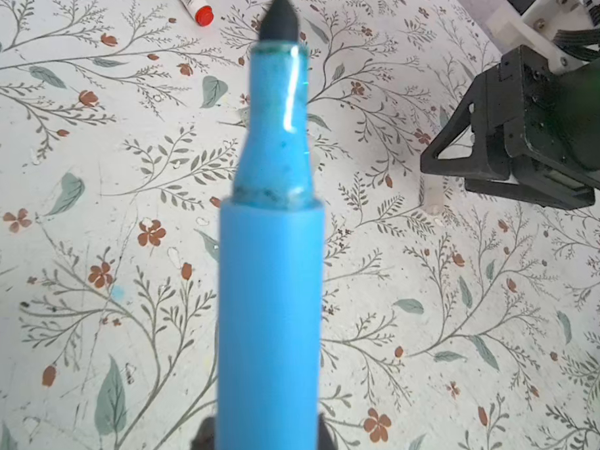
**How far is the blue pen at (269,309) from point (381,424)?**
24.4 centimetres

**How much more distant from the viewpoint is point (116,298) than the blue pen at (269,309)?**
16.9 centimetres

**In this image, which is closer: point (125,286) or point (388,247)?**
point (125,286)

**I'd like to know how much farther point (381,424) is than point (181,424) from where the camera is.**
5.5 centimetres

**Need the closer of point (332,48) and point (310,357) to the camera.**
point (310,357)

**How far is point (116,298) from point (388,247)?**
19.8 centimetres

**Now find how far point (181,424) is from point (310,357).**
18.4 centimetres

